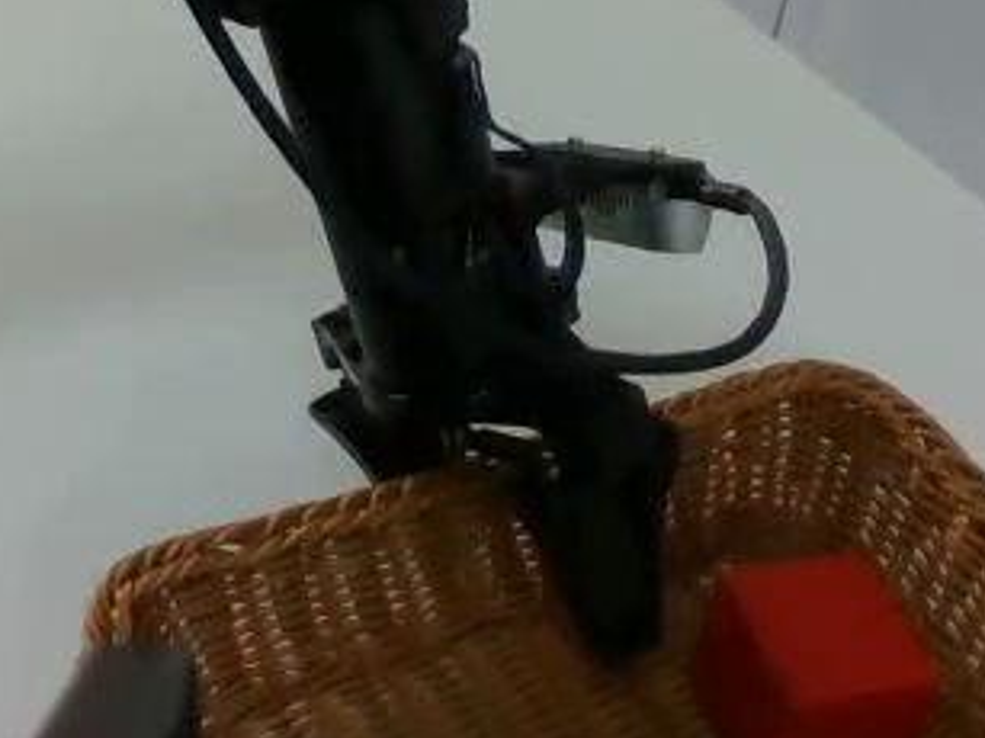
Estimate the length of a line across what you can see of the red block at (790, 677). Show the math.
Real size ≈ 7.4 cm
Edges: (696, 691), (928, 658)
Size in the image = √((928 - 696)² + (691 - 658)²) = 234 px
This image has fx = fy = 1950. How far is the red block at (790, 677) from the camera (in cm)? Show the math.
Distance = focal length × real size / size in the image = 1950 × 7.4 / 234 = 61.7 cm
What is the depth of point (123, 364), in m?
0.754
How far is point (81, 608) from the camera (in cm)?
66.1
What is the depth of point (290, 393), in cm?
74.9
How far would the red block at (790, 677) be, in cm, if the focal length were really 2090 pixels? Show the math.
Distance = focal length × real size / size in the image = 2090 × 7.4 / 234 = 66.1 cm
